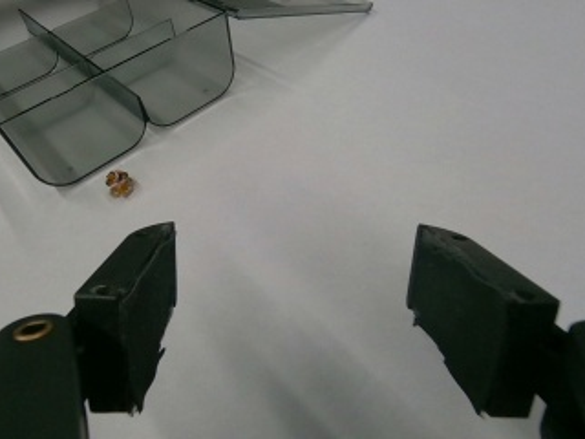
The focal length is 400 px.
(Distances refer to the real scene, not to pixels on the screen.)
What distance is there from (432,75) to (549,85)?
0.187 ft

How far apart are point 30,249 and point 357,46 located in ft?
0.723

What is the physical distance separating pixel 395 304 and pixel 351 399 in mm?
37

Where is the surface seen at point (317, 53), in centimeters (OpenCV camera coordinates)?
(1.5, -10.6, 25.6)

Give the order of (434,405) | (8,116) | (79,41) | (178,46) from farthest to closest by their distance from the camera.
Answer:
(79,41)
(8,116)
(178,46)
(434,405)

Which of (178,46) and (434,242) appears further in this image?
(178,46)

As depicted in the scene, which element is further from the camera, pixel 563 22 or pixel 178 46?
pixel 563 22

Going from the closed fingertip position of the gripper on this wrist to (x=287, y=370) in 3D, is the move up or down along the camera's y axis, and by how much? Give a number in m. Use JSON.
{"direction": "down", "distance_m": 0.043}

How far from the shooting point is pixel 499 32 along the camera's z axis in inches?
10.07

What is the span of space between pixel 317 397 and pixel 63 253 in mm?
122

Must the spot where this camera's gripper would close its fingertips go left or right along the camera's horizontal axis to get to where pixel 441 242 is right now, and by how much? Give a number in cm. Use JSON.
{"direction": "right", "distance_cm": 3.4}

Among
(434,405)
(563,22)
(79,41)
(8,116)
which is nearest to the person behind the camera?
(434,405)

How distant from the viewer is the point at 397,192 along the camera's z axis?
0.177m

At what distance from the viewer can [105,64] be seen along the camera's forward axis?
262 mm

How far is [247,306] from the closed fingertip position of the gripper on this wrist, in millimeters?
44

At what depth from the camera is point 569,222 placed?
163mm

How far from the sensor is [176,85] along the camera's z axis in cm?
20.5

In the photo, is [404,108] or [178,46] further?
[404,108]

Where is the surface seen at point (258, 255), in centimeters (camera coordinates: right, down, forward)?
(-1.4, 1.4, 16.0)

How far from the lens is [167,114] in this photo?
20.9 centimetres

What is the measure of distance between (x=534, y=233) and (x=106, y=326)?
0.513 ft

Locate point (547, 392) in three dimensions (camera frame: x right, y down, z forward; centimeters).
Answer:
(4.1, 2.8, 6.9)

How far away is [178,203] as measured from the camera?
17.9 cm

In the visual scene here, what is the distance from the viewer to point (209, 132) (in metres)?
0.211

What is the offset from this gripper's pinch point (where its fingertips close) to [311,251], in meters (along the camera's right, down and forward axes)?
(0.010, 0.006, 0.047)

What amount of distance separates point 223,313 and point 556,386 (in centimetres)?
10.3

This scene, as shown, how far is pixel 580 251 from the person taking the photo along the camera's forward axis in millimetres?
154
